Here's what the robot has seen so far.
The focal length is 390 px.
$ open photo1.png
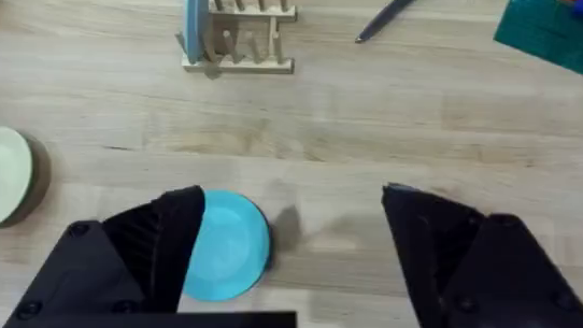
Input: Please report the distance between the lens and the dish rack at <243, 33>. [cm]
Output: 46.6 cm
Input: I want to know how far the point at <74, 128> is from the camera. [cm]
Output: 45.6 cm
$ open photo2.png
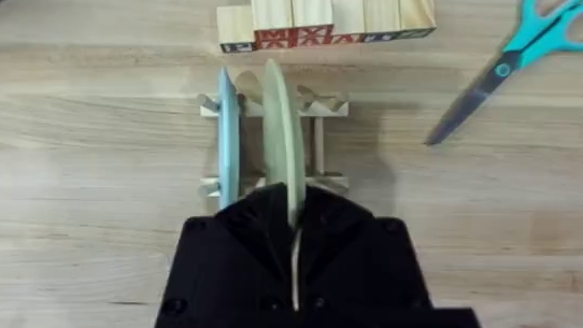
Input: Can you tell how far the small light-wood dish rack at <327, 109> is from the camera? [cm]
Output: 33.4 cm
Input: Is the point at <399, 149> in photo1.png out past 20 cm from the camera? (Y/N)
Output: Y
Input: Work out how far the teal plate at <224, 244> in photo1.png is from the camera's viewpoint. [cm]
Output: 41.4 cm
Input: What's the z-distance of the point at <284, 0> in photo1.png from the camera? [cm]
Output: 44.2 cm
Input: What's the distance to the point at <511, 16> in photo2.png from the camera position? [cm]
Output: 35.5 cm
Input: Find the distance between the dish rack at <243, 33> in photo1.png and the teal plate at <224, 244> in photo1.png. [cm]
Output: 24.5 cm
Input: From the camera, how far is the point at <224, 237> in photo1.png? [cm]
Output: 41.6 cm
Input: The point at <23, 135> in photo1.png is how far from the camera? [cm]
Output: 45.8 cm
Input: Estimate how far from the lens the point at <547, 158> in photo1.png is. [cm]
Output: 42.6 cm
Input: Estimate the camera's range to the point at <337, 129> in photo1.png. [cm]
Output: 44.3 cm
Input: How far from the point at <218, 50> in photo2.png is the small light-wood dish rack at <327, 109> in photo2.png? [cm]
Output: 11.0 cm
